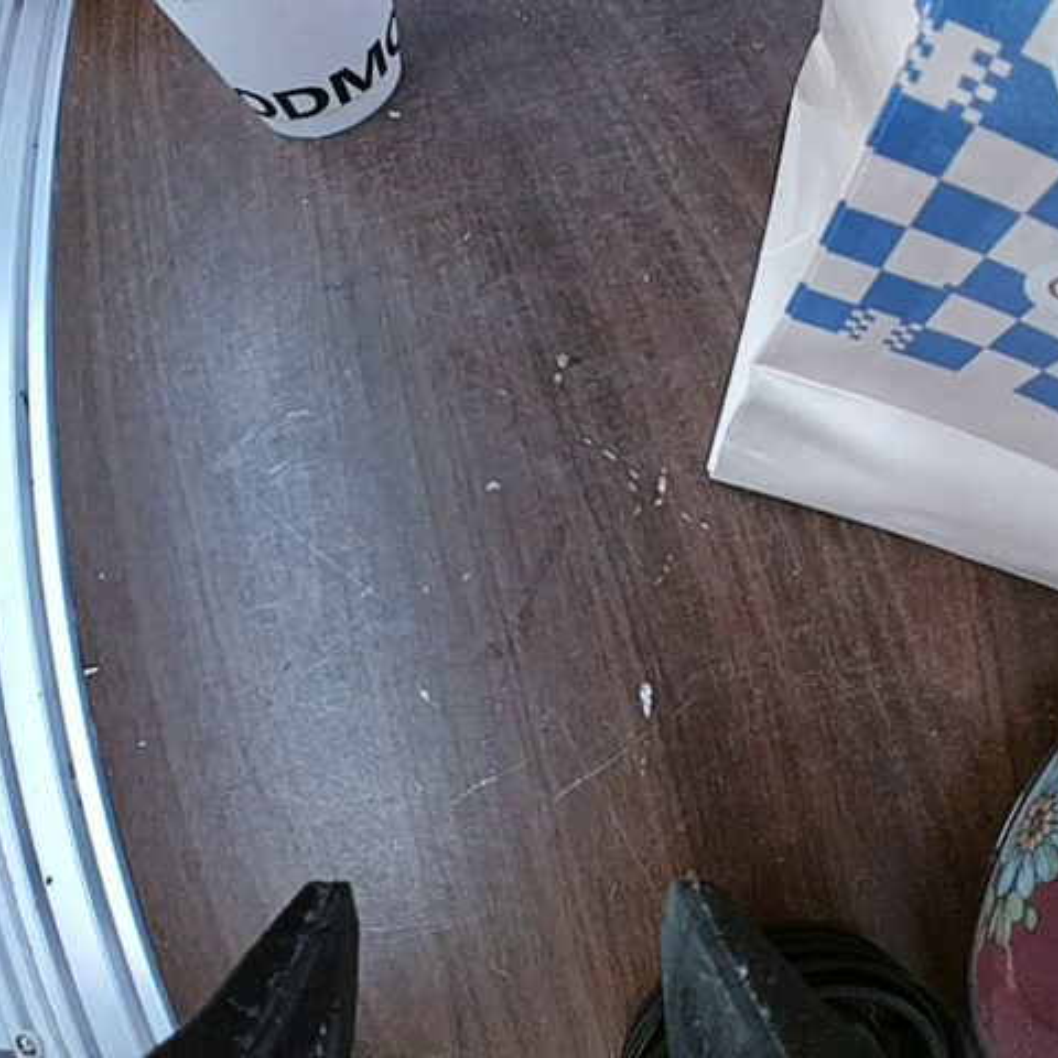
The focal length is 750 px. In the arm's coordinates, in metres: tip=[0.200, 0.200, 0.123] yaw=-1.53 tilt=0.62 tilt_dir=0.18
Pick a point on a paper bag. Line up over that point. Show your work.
Paper bag: at (962, 375)
Where the gripper would land: (549, 794)
Error right in the image ≈ 0.080 m
Error up in the image ≈ 0.081 m
Image right, in the arm's axes = (cos(yaw), sin(yaw)) = (cos(-1.53), sin(-1.53)) = (0.041, -0.999)
Image up, in the arm's axes = (-sin(yaw), cos(yaw)) = (0.999, 0.041)
Move = error right · image right + error up · image up = 0.080 · (0.041, -0.999) + 0.081 · (0.999, 0.041) = (0.084, -0.077) m
Goal = tip + move = (0.200, 0.200) + (0.084, -0.077) = (0.284, 0.123) m
Distance to move = √(0.084² + (-0.077)²) = 0.114 m
Lined up before the move (within 0.02 m)? 0.114 ≥ 0.02, so no
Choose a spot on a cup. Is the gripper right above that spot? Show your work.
Cup: at (311, 65)
Where the gripper would land: (549, 794)
Error right in the image ≈ -0.066 m
Error up in the image ≈ 0.226 m
Image right, in the arm's axes = (cos(yaw), sin(yaw)) = (cos(-1.53), sin(-1.53)) = (0.041, -0.999)
Image up, in the arm's axes = (-sin(yaw), cos(yaw)) = (0.999, 0.041)
Move = error right · image right + error up · image up = -0.066 · (0.041, -0.999) + 0.226 · (0.999, 0.041) = (0.223, 0.075) m
Goal = tip + move = (0.200, 0.200) + (0.223, 0.075) = (0.423, 0.275) m
Distance to move = √(0.223² + 0.075²) = 0.235 m
Lined up (within 0.02 m)? 0.235 ≥ 0.02, so no
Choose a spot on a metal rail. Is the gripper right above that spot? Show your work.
Metal rail: at (16, 880)
Where the gripper would land: (549, 794)
Error right in the image ≈ -0.197 m
Error up in the image ≈ -0.048 m
Image right, in the arm's axes = (cos(yaw), sin(yaw)) = (cos(-1.53), sin(-1.53)) = (0.041, -0.999)
Image up, in the arm's axes = (-sin(yaw), cos(yaw)) = (0.999, 0.041)
Move = error right · image right + error up · image up = -0.197 · (0.041, -0.999) + (-0.048) · (0.999, 0.041) = (-0.056, 0.195) m
Goal = tip + move = (0.200, 0.200) + (-0.056, 0.195) = (0.144, 0.395) m
Distance to move = √((-0.056)² + 0.195²) = 0.203 m
Lined up (within 0.02 m)? 0.203 ≥ 0.02, so no
